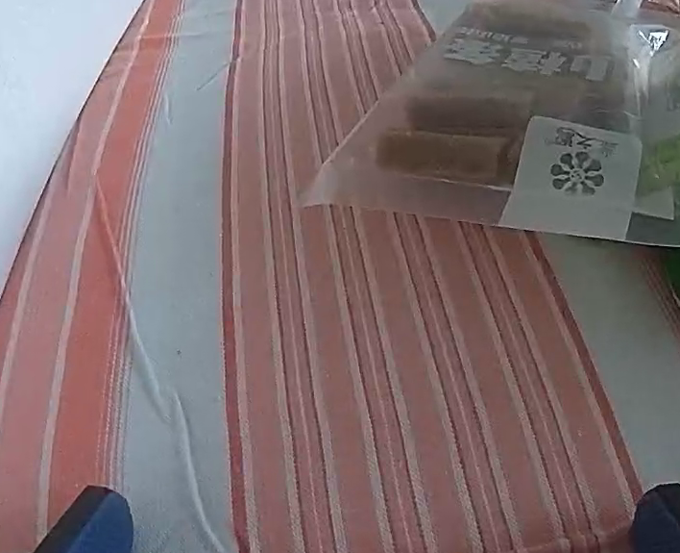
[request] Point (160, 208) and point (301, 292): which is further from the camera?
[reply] point (160, 208)
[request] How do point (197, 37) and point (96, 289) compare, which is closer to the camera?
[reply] point (96, 289)
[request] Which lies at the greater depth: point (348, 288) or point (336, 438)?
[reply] point (348, 288)
